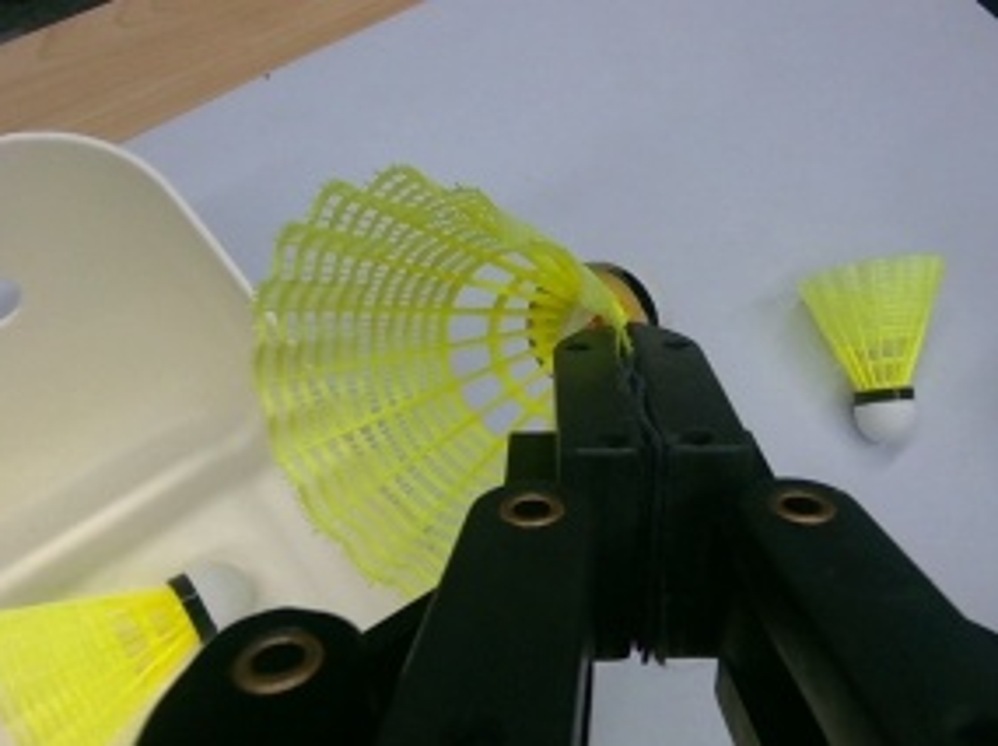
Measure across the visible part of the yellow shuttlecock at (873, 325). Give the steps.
Physical size ≈ 8.0 cm
Edge pixels: (873, 260), (873, 439)
Size in the image = 439 - 260 = 179 px
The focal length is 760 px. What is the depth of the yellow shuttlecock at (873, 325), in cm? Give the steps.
Depth = focal length * physical size / size in the image = 760 * 8.0 / 179 = 34.0 cm
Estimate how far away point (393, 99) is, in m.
0.385
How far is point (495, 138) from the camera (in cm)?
38.7
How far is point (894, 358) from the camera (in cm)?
34.0
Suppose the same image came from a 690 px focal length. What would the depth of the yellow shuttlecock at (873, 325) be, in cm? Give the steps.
Depth = focal length * physical size / size in the image = 690 * 8.0 / 179 = 30.8 cm
